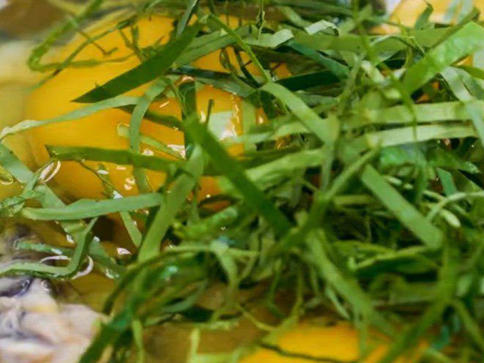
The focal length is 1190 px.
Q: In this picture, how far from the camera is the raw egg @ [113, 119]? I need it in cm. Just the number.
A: 18.7
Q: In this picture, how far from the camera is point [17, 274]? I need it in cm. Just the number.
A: 17.9
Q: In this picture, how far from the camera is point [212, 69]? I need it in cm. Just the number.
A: 18.9
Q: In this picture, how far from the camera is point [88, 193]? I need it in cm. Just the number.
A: 18.9
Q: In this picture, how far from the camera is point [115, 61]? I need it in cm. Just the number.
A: 19.4
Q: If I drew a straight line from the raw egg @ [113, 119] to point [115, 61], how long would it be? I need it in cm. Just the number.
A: 1.2
